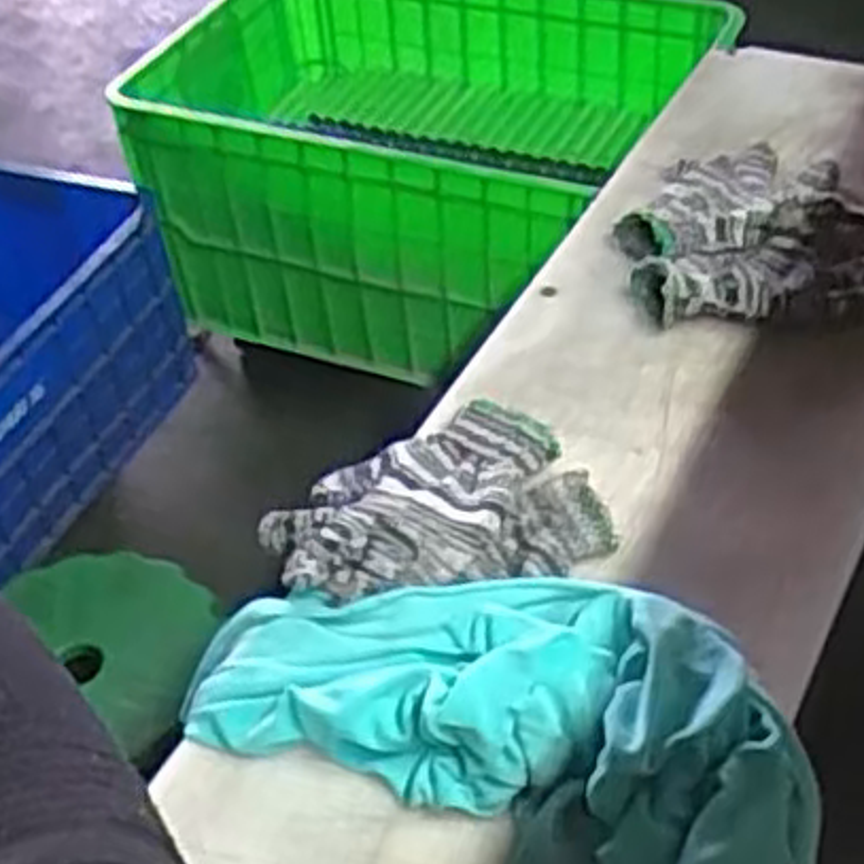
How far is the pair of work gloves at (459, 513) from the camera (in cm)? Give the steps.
Edge pixels: (258, 538), (600, 495)
Real span ~ 22.0 cm
Span in pixels = sqrt((600 - 258)**2 + (538 - 495)**2) = 345 px
Focal length ~ 1300 px
Distance from the camera = focal length * real span / span in pixels = 1300 * 22.0 / 345 = 82.9 cm
